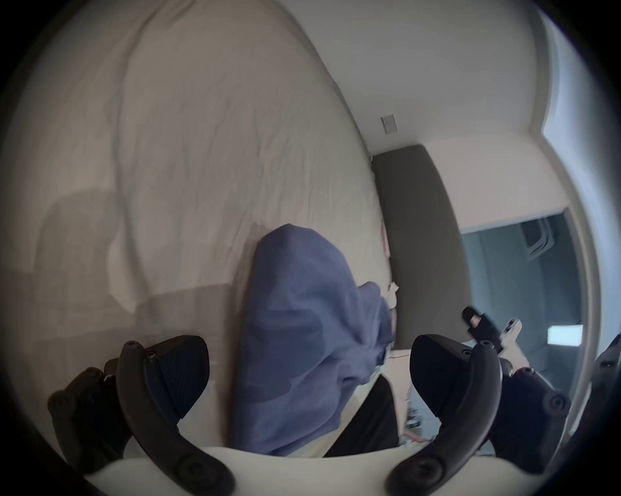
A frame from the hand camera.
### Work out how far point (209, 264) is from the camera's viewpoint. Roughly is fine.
0.10 m

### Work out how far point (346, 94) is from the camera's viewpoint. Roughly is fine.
0.95 m

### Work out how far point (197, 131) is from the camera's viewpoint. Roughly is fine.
0.09 m

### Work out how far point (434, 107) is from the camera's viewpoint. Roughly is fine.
0.90 m

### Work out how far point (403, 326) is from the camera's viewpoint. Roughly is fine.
0.92 m

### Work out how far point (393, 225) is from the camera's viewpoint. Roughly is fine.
1.15 m

